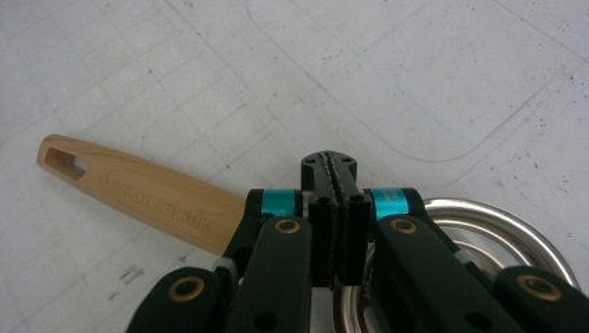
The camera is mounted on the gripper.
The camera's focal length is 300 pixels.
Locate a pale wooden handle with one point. (149, 199)
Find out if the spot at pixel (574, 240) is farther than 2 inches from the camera yep
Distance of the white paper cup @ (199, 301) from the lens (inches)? I can't find the white paper cup in this picture.
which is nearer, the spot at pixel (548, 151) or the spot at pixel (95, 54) the spot at pixel (548, 151)
